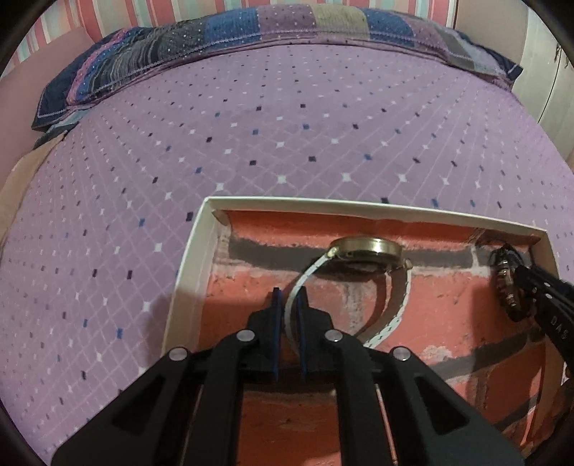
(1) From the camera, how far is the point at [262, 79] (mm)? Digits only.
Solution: 301
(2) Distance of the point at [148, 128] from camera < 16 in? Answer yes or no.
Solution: yes
